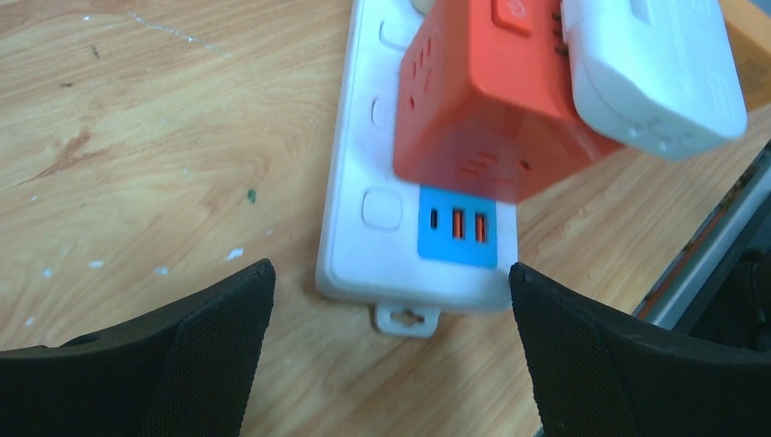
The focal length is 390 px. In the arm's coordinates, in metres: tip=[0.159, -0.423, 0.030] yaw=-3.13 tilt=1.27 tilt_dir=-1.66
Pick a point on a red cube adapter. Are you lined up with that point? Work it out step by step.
Red cube adapter: pixel (473, 118)
Going straight down, the gripper lands at: (390, 271)
Offset right in the image: about 0.004 m
Offset up in the image: about 0.029 m
Image right, in the arm's axes = (cos(yaw), sin(yaw)) = (cos(-3.13), sin(-3.13)) = (-1.000, -0.012)
Image up, in the arm's axes = (-sin(yaw), cos(yaw)) = (0.012, -1.000)
Move = offset right * image right + offset up * image up = 0.004 * (-1.000, -0.012) + 0.029 * (0.012, -1.000) = (-0.004, -0.029) m
Target = tip + move = (0.159, -0.423) + (-0.004, -0.029) = (0.155, -0.452) m
Distance to move = sqrt((-0.004)^2 + (-0.029)^2) = 0.029 m
Lined up (within 0.02 m)? 0.029 >= 0.02, so no
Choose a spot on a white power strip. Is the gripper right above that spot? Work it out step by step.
White power strip: pixel (368, 118)
Going straight down, the gripper lands at: (390, 271)
Offset right in the image: about -0.014 m
Offset up in the image: about 0.057 m
Image right, in the arm's axes = (cos(yaw), sin(yaw)) = (cos(-3.13), sin(-3.13)) = (-1.000, -0.012)
Image up, in the arm's axes = (-sin(yaw), cos(yaw)) = (0.012, -1.000)
Move = offset right * image right + offset up * image up = -0.014 * (-1.000, -0.012) + 0.057 * (0.012, -1.000) = (0.015, -0.057) m
Target = tip + move = (0.159, -0.423) + (0.015, -0.057) = (0.174, -0.480) m
Distance to move = sqrt(0.015^2 + (-0.057)^2) = 0.059 m
Lined up (within 0.02 m)? 0.059 >= 0.02, so no
